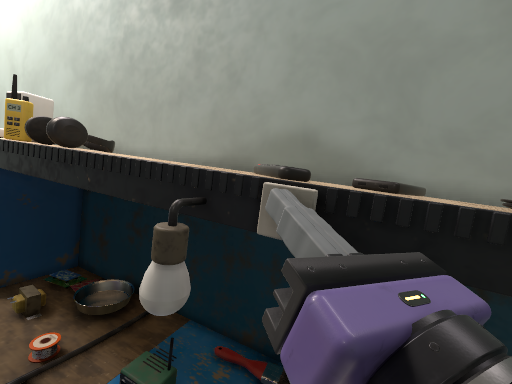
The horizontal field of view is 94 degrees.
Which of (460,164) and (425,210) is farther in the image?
(460,164)

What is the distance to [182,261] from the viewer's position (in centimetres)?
26.8

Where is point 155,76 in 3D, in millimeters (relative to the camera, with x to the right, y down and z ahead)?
(-314, -361, 753)

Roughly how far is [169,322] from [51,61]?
1.128m

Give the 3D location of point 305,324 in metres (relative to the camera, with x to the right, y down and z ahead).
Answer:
(0.021, 0.056, 0.102)

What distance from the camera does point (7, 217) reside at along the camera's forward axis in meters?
0.708

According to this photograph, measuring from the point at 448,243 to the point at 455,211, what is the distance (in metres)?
0.028

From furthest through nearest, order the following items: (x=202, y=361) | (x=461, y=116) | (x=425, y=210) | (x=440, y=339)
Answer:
(x=202, y=361)
(x=461, y=116)
(x=425, y=210)
(x=440, y=339)

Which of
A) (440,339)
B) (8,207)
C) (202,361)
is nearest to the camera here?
(440,339)

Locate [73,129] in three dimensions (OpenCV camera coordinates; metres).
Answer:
(-0.439, -0.150, 0.580)

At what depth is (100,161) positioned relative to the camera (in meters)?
0.401

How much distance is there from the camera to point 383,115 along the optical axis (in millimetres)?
493

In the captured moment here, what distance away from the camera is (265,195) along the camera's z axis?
267mm

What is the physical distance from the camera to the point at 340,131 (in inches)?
20.81

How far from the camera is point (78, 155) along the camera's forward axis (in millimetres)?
426

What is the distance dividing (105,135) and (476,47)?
1.027 metres

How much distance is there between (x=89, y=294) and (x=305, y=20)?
94.9cm

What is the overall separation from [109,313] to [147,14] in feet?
2.972

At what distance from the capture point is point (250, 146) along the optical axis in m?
0.621

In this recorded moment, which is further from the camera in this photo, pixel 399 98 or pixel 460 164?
pixel 399 98

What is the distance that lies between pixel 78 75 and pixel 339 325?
1.195 m

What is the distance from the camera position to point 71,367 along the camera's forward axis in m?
0.494
